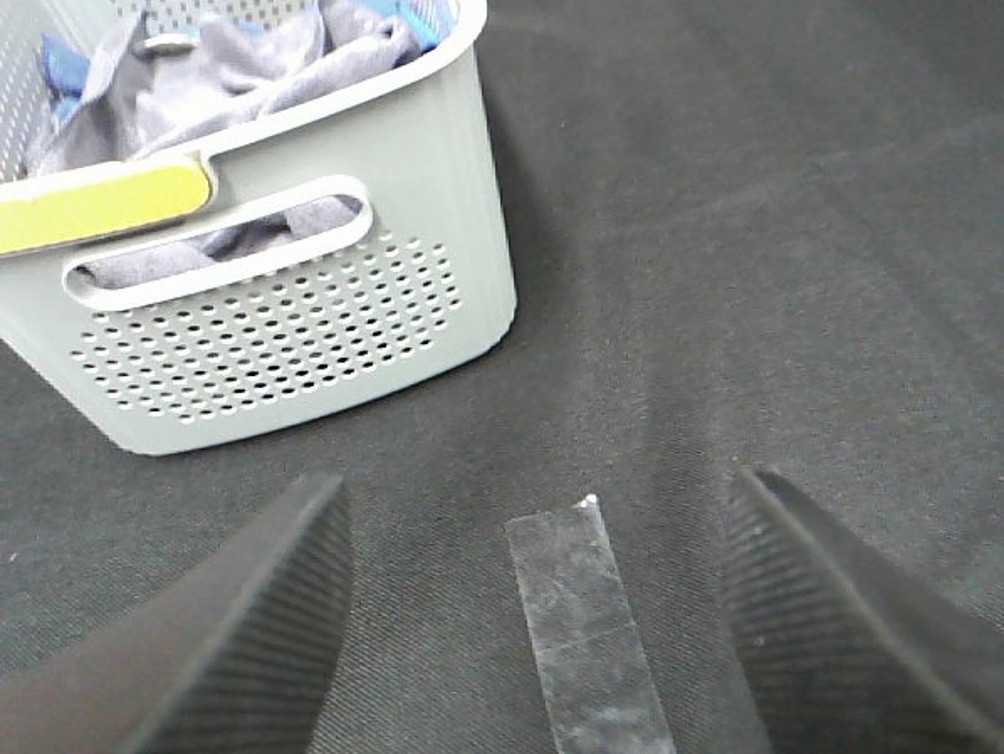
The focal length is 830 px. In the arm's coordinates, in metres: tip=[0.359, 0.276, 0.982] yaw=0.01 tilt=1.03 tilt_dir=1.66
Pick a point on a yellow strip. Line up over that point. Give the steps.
Yellow strip: at (101, 207)
Where the gripper would land: below the image
Offset right in the image ≈ -0.163 m
Offset up in the image ≈ 0.165 m
Image right, in the arm's axes = (cos(yaw), sin(yaw)) = (cos(0.01), sin(0.01)) = (1.000, 0.010)
Image up, in the arm's axes = (-sin(yaw), cos(yaw)) = (-0.010, 1.000)
Move = offset right · image right + offset up · image up = -0.163 · (1.000, 0.010) + 0.165 · (-0.010, 1.000) = (-0.165, 0.163) m
Target = tip + move = (0.359, 0.276) + (-0.165, 0.163) = (0.194, 0.439) m
Length of the move = √((-0.165)² + 0.163²) = 0.232 m
Lined up already (within 0.02 m)? 0.232 ≥ 0.02, so no
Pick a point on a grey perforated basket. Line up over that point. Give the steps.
Grey perforated basket: at (321, 308)
Where the gripper would land: below the image
Offset right in the image ≈ -0.116 m
Offset up in the image ≈ 0.185 m
Image right, in the arm's axes = (cos(yaw), sin(yaw)) = (cos(0.01), sin(0.01)) = (1.000, 0.010)
Image up, in the arm's axes = (-sin(yaw), cos(yaw)) = (-0.010, 1.000)
Move = offset right · image right + offset up · image up = -0.116 · (1.000, 0.010) + 0.185 · (-0.010, 1.000) = (-0.118, 0.184) m
Target = tip + move = (0.359, 0.276) + (-0.118, 0.184) = (0.241, 0.460) m
Length of the move = √((-0.118)² + 0.184²) = 0.219 m
Lined up already (within 0.02 m)? 0.219 ≥ 0.02, so no
